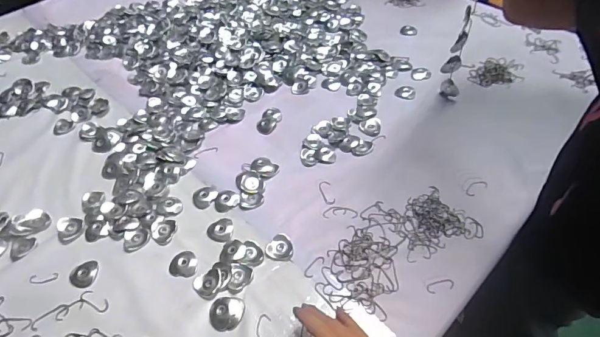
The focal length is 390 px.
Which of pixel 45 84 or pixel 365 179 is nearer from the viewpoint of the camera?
pixel 365 179

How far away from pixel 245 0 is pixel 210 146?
0.447m

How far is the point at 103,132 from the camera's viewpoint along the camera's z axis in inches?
26.93

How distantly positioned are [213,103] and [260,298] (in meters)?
0.386

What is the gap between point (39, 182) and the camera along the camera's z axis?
626 millimetres

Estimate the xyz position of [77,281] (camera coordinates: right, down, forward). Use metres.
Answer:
(-0.290, 0.147, 0.509)

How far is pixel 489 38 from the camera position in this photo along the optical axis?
80.4 centimetres

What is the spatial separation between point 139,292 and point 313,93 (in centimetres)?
44.6

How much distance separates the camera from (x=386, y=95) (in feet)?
2.356

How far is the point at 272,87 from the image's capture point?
745mm

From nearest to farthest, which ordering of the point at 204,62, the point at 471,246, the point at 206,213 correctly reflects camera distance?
the point at 471,246 → the point at 206,213 → the point at 204,62

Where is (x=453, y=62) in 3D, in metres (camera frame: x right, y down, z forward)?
(0.256, -0.176, 0.651)

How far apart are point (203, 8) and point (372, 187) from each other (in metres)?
0.607

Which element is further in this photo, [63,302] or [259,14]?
[259,14]

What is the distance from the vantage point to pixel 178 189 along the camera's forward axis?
59.6cm

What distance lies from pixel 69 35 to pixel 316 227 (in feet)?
2.472

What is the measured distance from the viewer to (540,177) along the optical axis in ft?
1.876

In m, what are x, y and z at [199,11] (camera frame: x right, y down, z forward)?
(-0.230, -0.361, 0.898)

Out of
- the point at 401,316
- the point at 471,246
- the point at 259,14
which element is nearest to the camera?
the point at 401,316

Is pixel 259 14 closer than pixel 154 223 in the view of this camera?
No

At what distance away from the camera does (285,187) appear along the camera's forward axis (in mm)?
589

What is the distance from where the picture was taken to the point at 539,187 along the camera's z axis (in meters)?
0.562

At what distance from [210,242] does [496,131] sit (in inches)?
19.19
